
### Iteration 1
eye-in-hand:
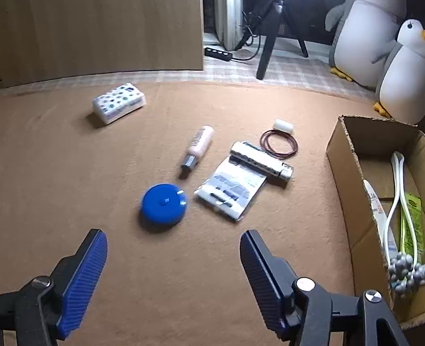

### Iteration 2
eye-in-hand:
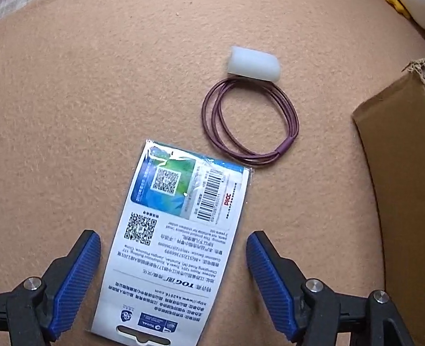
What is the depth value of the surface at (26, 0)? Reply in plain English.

The photo places the surface at (26, 0) at a depth of 5.4 inches.

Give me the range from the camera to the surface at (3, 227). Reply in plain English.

From the look of it, the surface at (3, 227) is 4.2 inches from the camera.

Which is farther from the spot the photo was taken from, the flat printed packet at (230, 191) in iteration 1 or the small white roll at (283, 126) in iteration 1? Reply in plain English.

Between the flat printed packet at (230, 191) in iteration 1 and the small white roll at (283, 126) in iteration 1, the object deeper in the scene is the small white roll.

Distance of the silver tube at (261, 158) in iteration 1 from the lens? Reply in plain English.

The distance between the lens and the silver tube at (261, 158) in iteration 1 is 12.0 inches.

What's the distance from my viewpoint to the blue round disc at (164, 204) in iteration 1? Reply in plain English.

The distance from the camera to the blue round disc at (164, 204) in iteration 1 comes out to 10.5 inches.

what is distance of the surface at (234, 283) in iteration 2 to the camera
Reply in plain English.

Along the camera's viewing axis, the surface at (234, 283) in iteration 2 is 4.7 inches out.

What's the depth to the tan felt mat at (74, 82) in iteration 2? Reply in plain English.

Relative to the camera, the tan felt mat at (74, 82) in iteration 2 sits at a depth of 5.0 inches.

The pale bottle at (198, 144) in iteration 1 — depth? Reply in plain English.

From where the picture was taken, the pale bottle at (198, 144) in iteration 1 is about 12.4 inches away.

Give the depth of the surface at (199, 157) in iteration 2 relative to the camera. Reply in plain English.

The distance from the camera to the surface at (199, 157) in iteration 2 is 4.9 inches.

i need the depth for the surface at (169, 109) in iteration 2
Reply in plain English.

Measured from the camera, the surface at (169, 109) in iteration 2 is 5.1 inches away.

